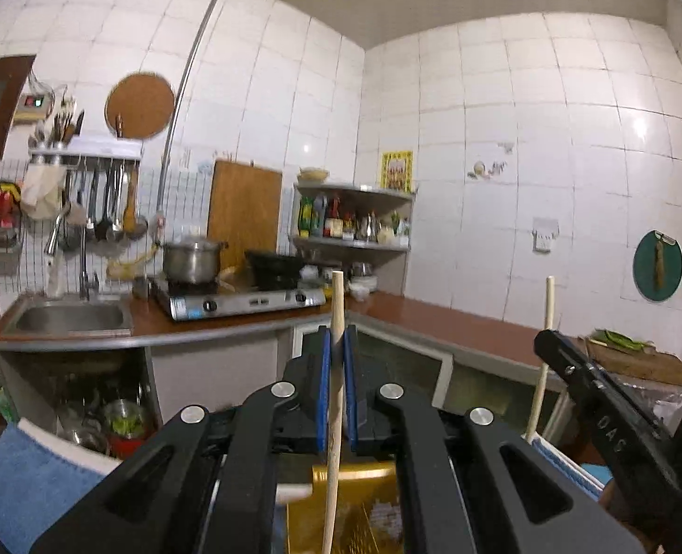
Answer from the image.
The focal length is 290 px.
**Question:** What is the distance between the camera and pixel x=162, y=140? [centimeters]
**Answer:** The depth is 109.6 cm.

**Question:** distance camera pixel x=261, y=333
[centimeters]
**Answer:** Somewhere near 112.8 cm.

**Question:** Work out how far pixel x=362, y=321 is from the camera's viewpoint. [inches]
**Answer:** About 52.3 in from the camera.

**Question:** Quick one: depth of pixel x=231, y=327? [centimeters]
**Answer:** Pixel x=231, y=327 sits about 95.5 cm away.

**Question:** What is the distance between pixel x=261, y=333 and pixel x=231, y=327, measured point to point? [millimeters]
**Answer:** 192 mm

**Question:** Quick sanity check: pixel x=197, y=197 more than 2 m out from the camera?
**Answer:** no

